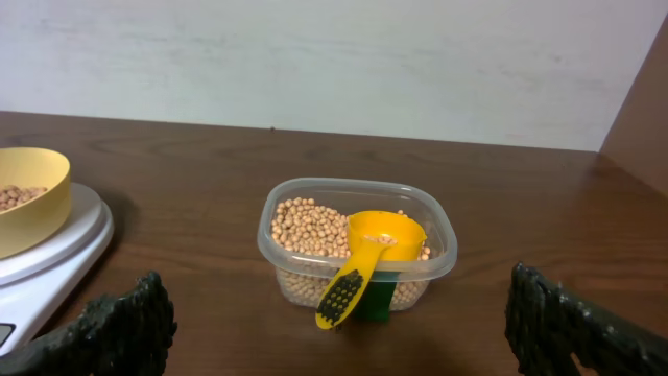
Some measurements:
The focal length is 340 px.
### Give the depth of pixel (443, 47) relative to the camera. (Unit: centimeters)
55.1 centimeters.

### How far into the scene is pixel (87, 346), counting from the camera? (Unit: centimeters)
I'd say 6.7 centimeters.

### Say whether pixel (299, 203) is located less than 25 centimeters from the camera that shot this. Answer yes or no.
no

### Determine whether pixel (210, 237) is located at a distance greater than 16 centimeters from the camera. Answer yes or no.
yes

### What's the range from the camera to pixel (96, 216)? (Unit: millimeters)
Its depth is about 311 millimeters.

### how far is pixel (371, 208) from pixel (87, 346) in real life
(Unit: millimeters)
They're about 281 millimeters apart.

